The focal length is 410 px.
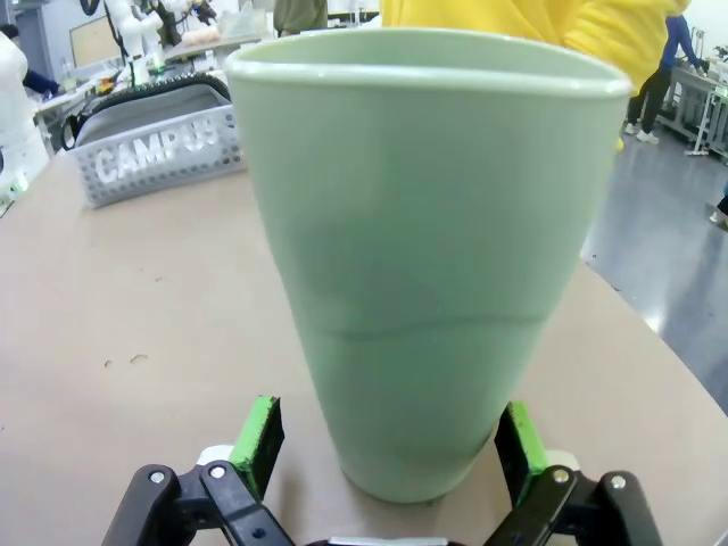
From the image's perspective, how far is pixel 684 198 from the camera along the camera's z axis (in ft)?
6.713

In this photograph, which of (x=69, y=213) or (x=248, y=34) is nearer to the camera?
(x=69, y=213)

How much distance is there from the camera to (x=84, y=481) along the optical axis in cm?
15.7

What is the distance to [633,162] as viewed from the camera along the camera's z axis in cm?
246.2

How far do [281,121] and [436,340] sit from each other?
5.2 cm

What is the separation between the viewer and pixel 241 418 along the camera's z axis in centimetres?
19.3

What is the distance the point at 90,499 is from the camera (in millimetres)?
150

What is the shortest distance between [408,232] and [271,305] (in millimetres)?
203

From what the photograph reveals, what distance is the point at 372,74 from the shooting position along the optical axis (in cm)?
5.0

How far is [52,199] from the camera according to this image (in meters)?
0.432

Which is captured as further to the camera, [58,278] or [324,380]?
[58,278]

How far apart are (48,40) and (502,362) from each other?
219.27 inches

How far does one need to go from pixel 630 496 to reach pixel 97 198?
0.493 meters

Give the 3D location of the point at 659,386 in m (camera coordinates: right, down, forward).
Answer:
(0.169, 0.060, 0.190)

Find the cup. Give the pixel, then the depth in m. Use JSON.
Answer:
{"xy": [428, 249], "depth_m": 0.069}

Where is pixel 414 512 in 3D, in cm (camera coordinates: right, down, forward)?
(2.1, 9.6, 15.4)

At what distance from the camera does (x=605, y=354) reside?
21.3 cm

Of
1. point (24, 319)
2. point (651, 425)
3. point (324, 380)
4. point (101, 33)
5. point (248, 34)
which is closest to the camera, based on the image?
point (324, 380)
